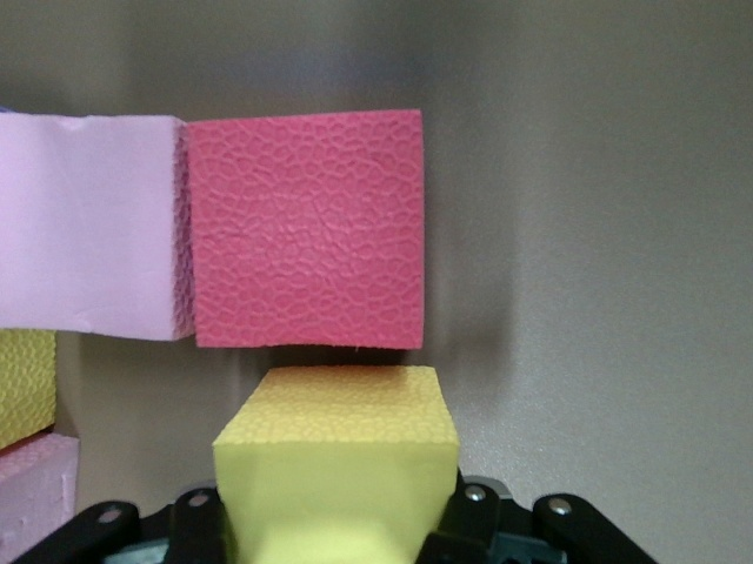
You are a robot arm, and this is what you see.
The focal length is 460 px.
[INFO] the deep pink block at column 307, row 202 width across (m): 0.06
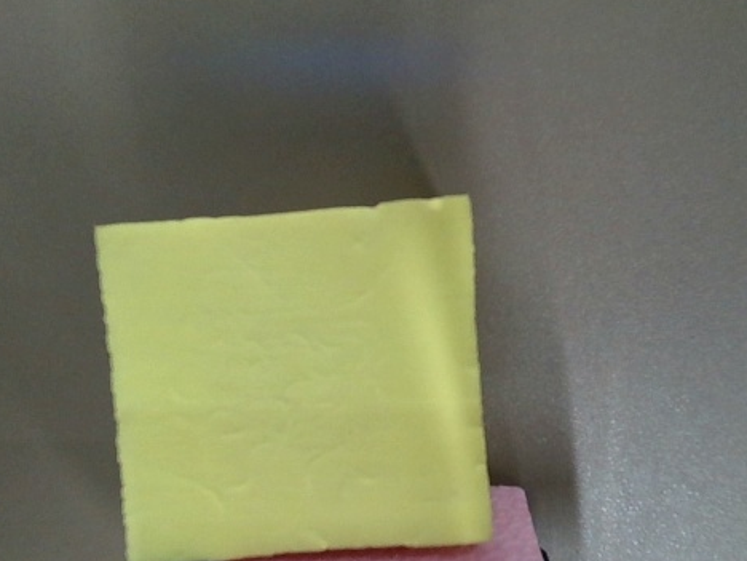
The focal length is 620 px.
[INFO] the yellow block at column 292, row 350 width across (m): 0.06
